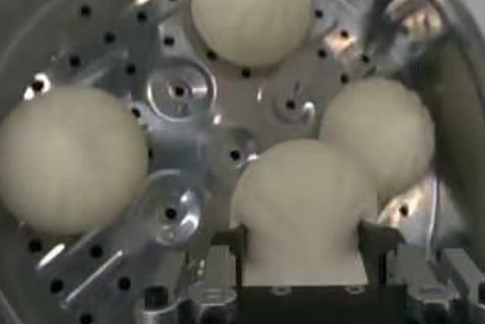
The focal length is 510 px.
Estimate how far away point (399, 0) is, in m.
0.322
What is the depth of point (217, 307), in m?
0.149
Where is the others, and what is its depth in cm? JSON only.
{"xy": [70, 156], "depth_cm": 23.0}
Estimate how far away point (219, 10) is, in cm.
29.4
